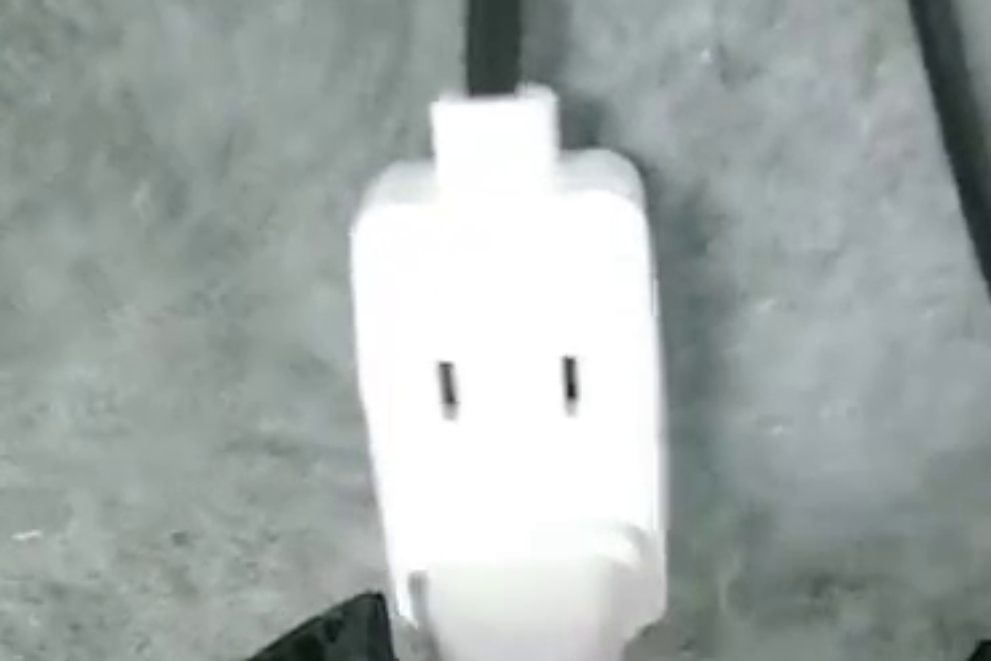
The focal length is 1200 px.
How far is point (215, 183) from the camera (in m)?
0.129
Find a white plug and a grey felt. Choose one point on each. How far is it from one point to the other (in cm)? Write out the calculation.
White plug: pixel (502, 263), depth ≈ 11.1 cm
Grey felt: pixel (20, 97), depth ≈ 12.6 cm
Difference across the image ≈ 5.4 cm
Depth difference = 12.6 - 11.1 = 1.5 cm
Straight-line distance = √(difference across the image² + depth difference²) = √(5.4² + 1.5²) = 5.6 cm
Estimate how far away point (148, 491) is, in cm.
15.0
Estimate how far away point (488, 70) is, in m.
0.111
